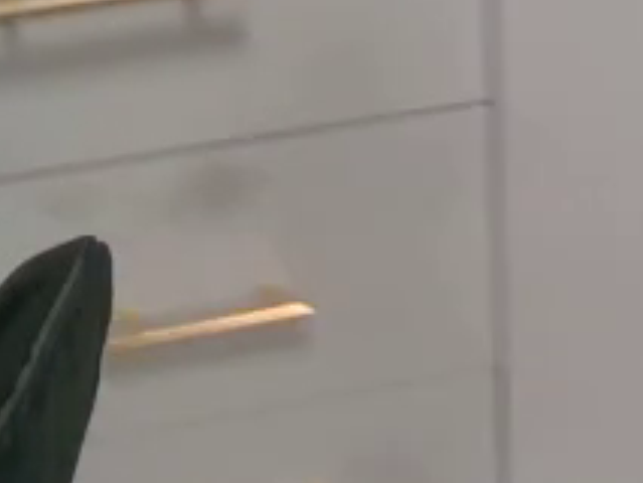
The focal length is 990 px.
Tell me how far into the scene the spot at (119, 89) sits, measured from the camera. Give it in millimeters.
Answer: 548 millimeters
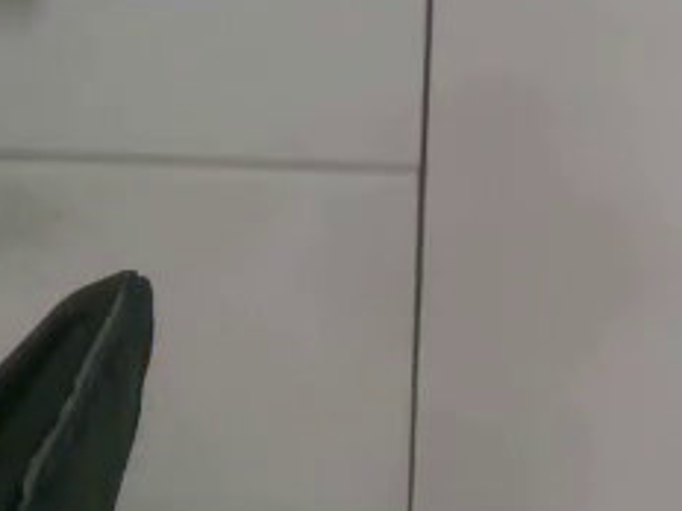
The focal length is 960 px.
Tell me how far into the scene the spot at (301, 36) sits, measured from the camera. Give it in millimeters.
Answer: 350 millimeters
